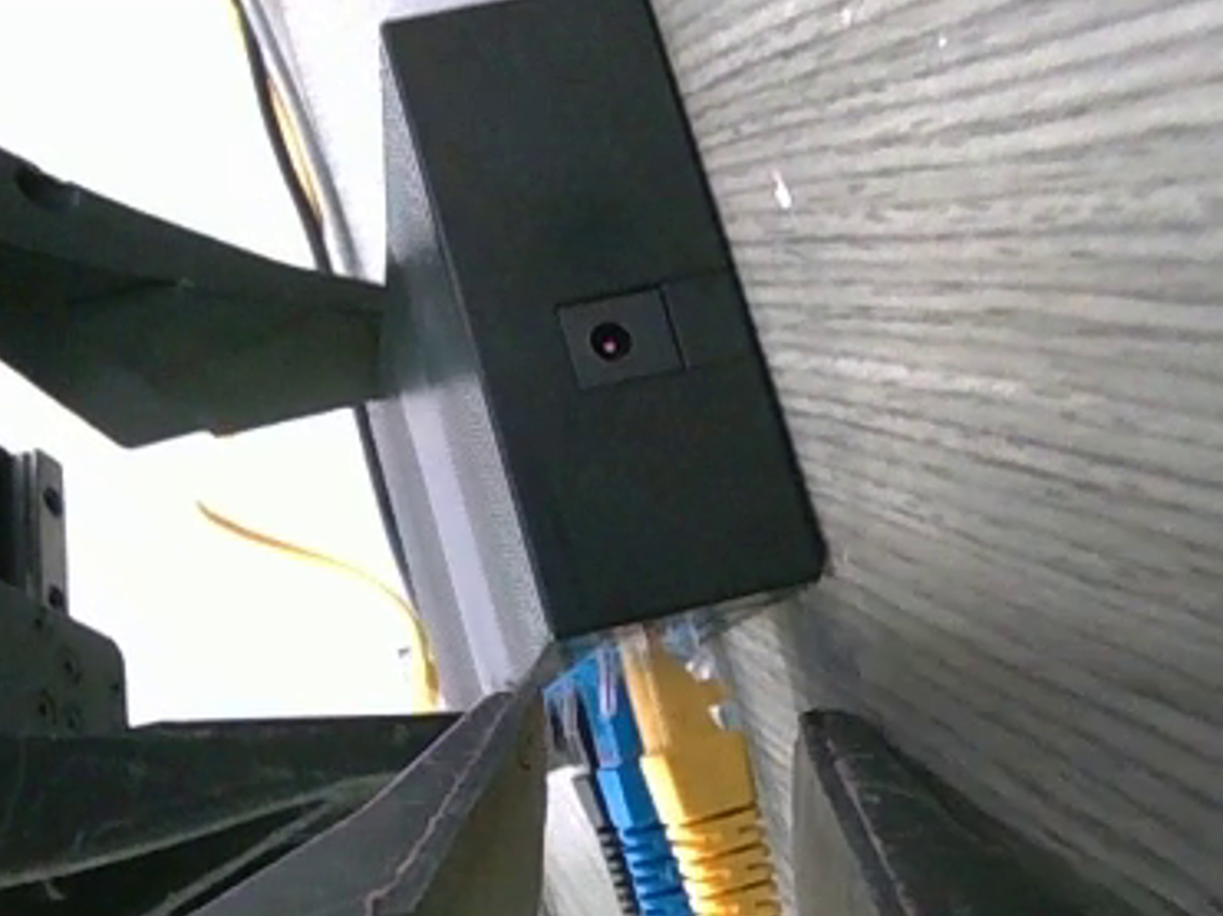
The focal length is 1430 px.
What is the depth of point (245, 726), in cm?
20.4
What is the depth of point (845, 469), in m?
0.133
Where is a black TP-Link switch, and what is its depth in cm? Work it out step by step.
Pixel: (585, 449)
Edge pixels: (440, 15), (635, 620)
Size in pixels = sqrt((635 - 440)^2 + (620 - 15)^2) = 636 px
True size ≈ 6.5 cm
Distance from the camera = focal length * true size / size in pixels = 1430 * 6.5 / 636 = 14.6 cm
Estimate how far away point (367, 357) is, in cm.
25.3
